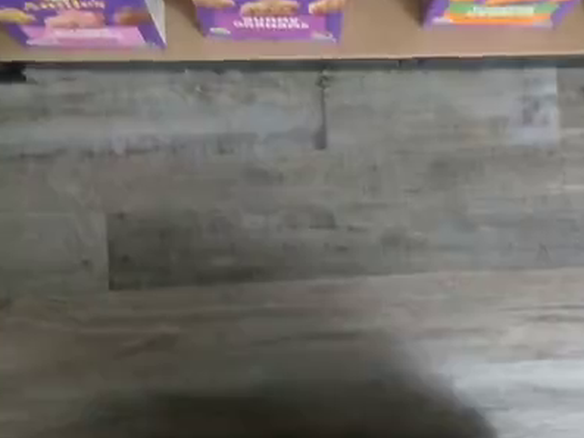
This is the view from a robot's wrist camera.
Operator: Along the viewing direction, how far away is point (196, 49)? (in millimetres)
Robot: 923 mm.
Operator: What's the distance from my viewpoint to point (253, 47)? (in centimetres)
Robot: 92.2 cm.
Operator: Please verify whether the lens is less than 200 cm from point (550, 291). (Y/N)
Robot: Y.
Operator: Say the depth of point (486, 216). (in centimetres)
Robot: 96.9 cm.
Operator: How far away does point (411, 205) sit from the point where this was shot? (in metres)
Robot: 0.971 m.
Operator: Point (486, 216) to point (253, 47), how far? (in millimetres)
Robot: 310 mm.
